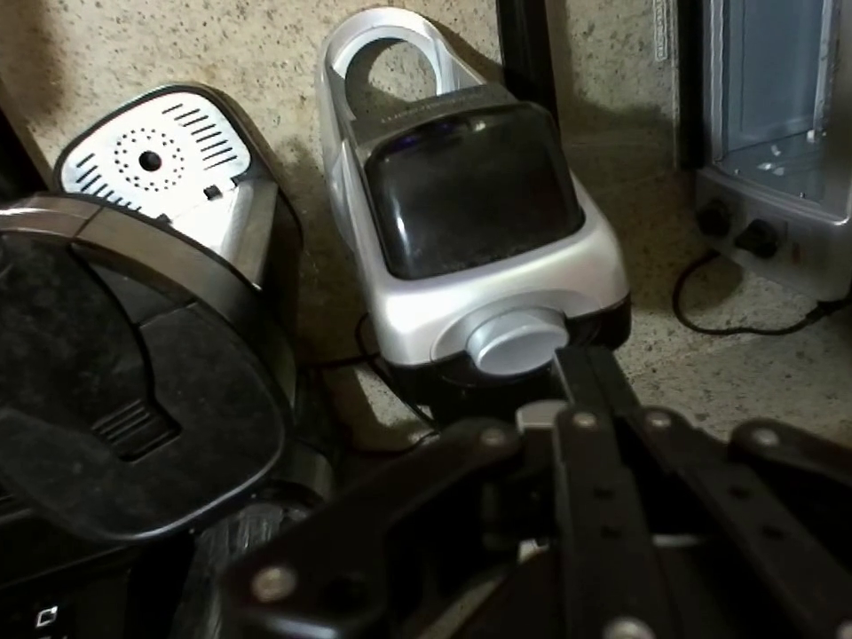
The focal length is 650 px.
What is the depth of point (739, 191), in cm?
61.2
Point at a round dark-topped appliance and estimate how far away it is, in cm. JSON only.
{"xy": [122, 373], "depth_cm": 33.7}
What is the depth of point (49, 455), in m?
0.350
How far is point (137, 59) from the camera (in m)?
0.548
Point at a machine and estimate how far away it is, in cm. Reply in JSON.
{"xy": [476, 190], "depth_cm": 25.3}
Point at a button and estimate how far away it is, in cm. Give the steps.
Location: (519, 341)
Edges: (467, 354), (566, 330)
Size in pixels = √((566 - 467)² + (354 - 330)²) = 102 px
True size ≈ 4.0 cm
Distance = focal length · true size / size in pixels = 650 · 4.0 / 102 = 25.5 cm
